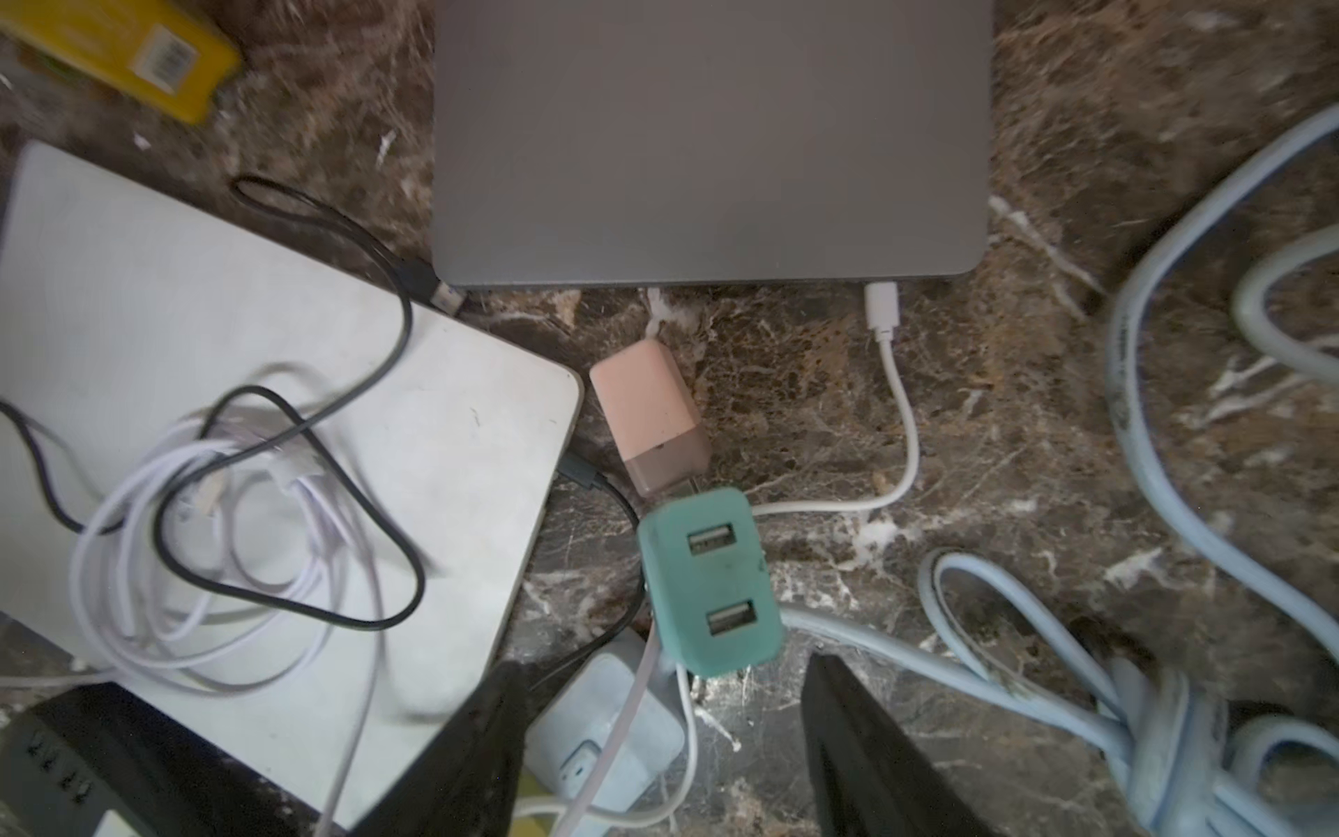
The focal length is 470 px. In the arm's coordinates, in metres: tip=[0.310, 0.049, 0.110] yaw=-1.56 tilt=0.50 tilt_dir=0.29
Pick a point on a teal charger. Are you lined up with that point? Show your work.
Teal charger: pixel (708, 582)
Going straight down, the gripper lands at: (694, 593)
Error right in the picture ≈ 0.004 m
Error up in the picture ≈ 0.003 m
Picture right, in the arm's axes = (cos(yaw), sin(yaw)) = (cos(-1.56), sin(-1.56)) = (0.011, -1.000)
Picture up, in the arm's axes = (-sin(yaw), cos(yaw)) = (1.000, 0.011)
Move = error right × picture right + error up × picture up = 0.004 × (0.011, -1.000) + 0.003 × (1.000, 0.011) = (0.003, -0.004) m
Goal = tip + move = (0.310, 0.049) + (0.003, -0.004) = (0.313, 0.045) m
Distance to move = √(0.003² + (-0.004)²) = 0.005 m
Lined up (within 0.02 m)? 0.005 < 0.02, so yes
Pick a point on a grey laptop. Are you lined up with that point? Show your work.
Grey laptop: pixel (667, 141)
Going straight down, the gripper lands at: (694, 593)
Error right in the picture ≈ -0.014 m
Error up in the picture ≈ 0.151 m
Picture right, in the arm's axes = (cos(yaw), sin(yaw)) = (cos(-1.56), sin(-1.56)) = (0.011, -1.000)
Picture up, in the arm's axes = (-sin(yaw), cos(yaw)) = (1.000, 0.011)
Move = error right × picture right + error up × picture up = -0.014 × (0.011, -1.000) + 0.151 × (1.000, 0.011) = (0.151, 0.016) m
Goal = tip + move = (0.310, 0.049) + (0.151, 0.016) = (0.461, 0.065) m
Distance to move = √(0.151² + 0.016²) = 0.152 m
Lined up (within 0.02 m)? 0.152 ≥ 0.02, so no
